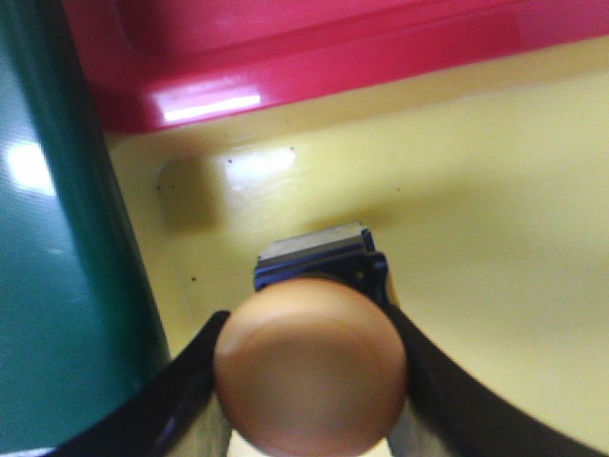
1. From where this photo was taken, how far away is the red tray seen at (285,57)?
5.5 in.
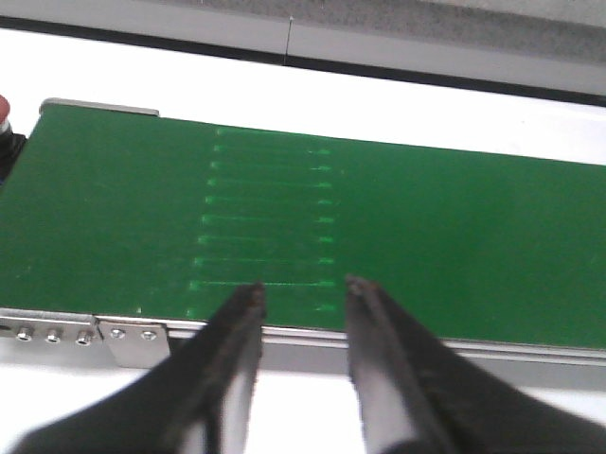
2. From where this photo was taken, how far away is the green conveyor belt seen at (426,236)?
11.6 in.
